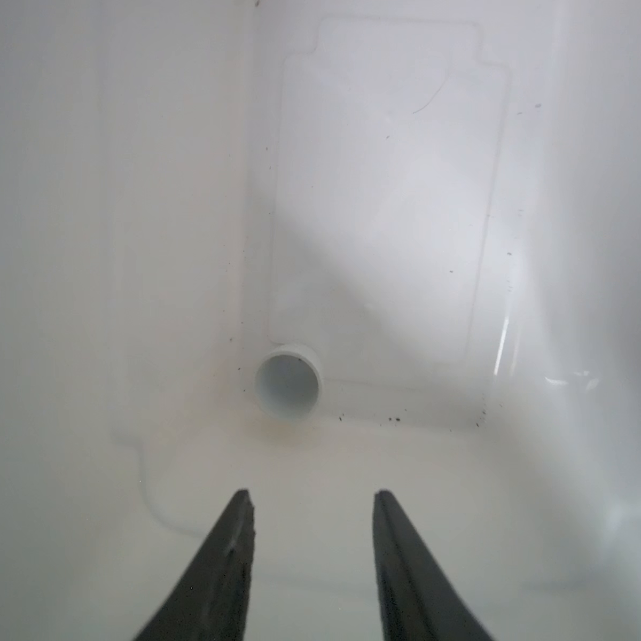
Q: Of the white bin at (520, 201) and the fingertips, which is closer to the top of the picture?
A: the white bin at (520, 201)
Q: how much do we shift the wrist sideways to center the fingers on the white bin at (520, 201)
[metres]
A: 0.134 m to the right
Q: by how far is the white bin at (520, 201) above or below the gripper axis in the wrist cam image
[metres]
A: 0.041 m up
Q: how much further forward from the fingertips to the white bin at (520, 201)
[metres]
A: ~0.170 m
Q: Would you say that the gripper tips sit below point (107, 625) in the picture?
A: no
